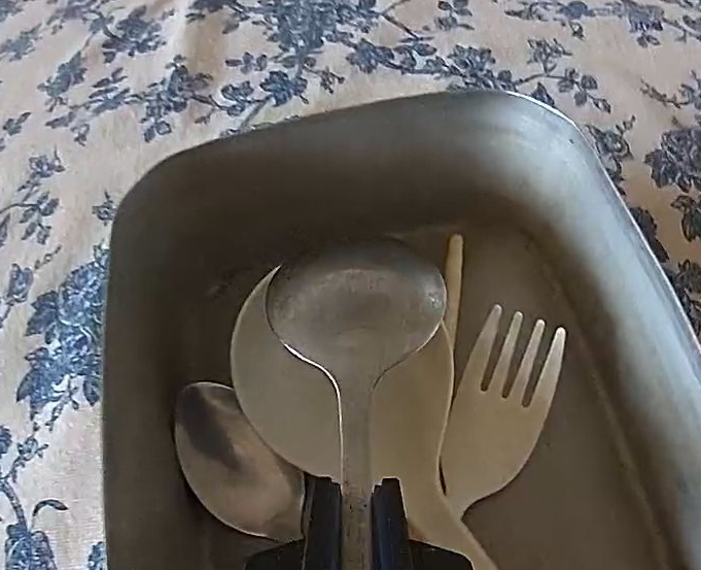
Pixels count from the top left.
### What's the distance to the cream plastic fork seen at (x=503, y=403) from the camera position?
Roughly 0.163 meters from the viewpoint.

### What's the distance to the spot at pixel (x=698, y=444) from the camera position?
Roughly 0.116 meters from the viewpoint.

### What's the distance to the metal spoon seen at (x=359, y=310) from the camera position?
Roughly 0.155 meters from the viewpoint.

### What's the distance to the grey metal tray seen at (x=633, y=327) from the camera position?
Roughly 0.141 meters from the viewpoint.

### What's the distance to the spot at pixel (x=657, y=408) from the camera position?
Roughly 0.136 meters from the viewpoint.

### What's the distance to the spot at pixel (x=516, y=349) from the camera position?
Roughly 0.173 meters from the viewpoint.

